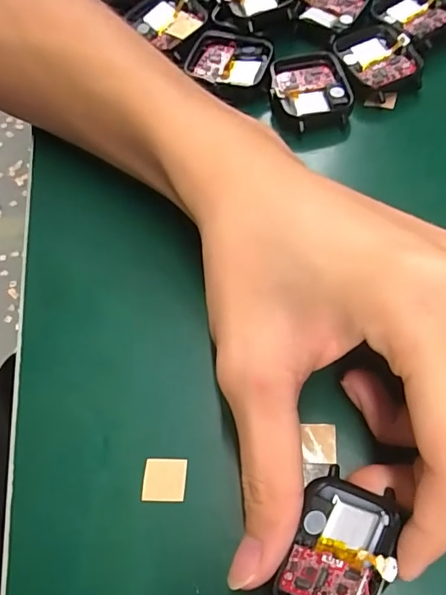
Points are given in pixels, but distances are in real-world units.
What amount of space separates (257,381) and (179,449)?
0.06 metres

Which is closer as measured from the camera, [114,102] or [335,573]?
[335,573]

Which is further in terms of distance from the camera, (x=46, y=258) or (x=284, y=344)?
(x=46, y=258)

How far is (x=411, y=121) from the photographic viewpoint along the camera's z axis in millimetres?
253

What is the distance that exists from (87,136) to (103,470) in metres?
0.14

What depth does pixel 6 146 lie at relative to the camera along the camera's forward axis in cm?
141.8

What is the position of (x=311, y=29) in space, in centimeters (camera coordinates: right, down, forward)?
(5.0, -14.5, 27.7)

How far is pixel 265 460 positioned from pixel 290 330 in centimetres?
4.0

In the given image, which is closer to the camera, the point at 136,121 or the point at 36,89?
the point at 136,121

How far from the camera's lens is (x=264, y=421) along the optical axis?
134mm

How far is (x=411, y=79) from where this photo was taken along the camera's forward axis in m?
0.25

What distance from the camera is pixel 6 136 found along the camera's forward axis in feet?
4.65

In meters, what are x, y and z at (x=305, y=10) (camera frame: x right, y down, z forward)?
(0.048, -0.158, 0.284)

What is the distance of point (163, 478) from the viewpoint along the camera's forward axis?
0.17 meters

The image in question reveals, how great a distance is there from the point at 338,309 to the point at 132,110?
111mm

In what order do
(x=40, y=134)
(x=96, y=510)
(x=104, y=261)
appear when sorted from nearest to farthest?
(x=96, y=510), (x=104, y=261), (x=40, y=134)

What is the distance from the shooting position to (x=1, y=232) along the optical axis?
1234 mm

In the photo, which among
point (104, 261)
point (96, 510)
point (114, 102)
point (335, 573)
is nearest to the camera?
point (335, 573)

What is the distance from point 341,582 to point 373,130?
217 mm

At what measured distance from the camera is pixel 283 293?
0.458ft

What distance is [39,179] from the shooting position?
0.25 metres

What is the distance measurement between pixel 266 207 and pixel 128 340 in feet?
0.28

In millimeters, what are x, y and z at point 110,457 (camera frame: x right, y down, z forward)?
(-43, 62, 175)
